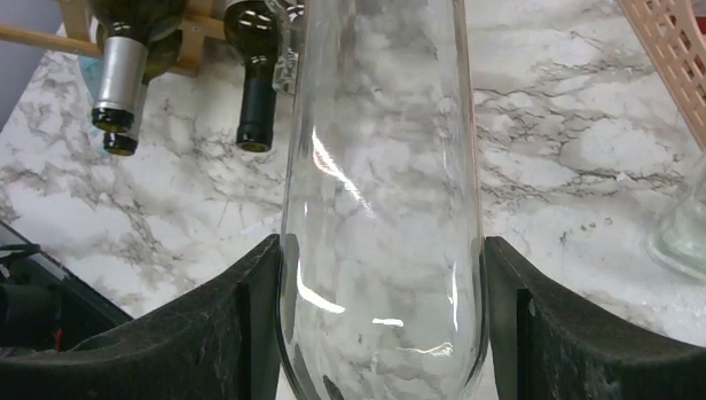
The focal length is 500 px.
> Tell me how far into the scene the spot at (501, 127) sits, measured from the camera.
I'd say 16in.
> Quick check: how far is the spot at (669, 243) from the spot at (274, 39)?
~14in
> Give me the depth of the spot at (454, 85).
5in, roughly.
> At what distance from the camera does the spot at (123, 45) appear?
Around 15in.
